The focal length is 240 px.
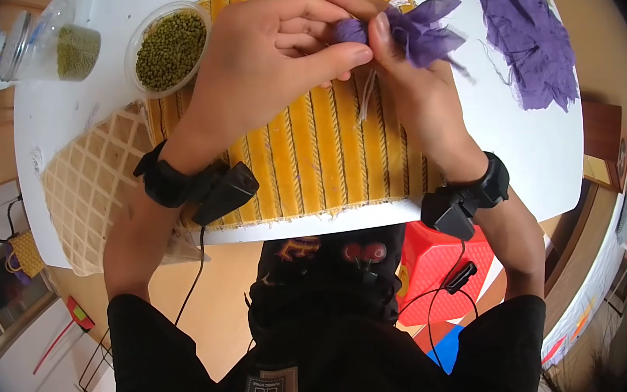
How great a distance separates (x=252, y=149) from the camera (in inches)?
8.66

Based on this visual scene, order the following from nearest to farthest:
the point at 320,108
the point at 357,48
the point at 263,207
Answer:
the point at 357,48 < the point at 320,108 < the point at 263,207

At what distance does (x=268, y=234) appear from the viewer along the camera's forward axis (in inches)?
9.63

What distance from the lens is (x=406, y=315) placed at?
59.5 cm

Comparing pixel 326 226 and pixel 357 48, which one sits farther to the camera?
pixel 326 226

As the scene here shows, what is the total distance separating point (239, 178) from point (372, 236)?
0.953 ft

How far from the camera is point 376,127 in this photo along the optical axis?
0.216 metres

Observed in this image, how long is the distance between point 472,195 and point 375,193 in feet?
0.317

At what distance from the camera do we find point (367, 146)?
0.724 ft

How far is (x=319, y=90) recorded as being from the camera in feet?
0.680

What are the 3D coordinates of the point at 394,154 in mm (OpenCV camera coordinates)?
(79, -40, 222)

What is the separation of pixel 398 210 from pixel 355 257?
0.213m

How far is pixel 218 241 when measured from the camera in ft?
0.818

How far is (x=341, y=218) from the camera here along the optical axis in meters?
0.241

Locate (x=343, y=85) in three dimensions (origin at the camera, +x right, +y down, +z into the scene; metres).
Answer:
(0.029, -0.103, 0.205)

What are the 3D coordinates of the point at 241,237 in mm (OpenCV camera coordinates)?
(-77, 45, 246)

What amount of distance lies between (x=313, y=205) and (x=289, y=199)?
0.024 meters

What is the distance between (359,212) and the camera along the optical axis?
0.238 meters

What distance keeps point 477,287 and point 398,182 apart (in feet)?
2.099

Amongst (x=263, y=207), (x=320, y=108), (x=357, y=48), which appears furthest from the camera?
(x=263, y=207)

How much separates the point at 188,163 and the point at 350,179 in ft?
0.478
